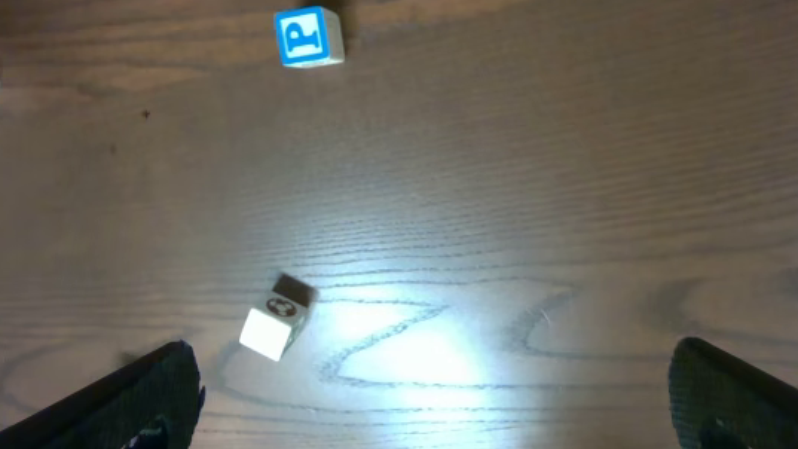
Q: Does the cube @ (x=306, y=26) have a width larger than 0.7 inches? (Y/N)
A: Y
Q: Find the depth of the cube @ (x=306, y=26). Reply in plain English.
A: It's roughly 10.8 inches from the lens.
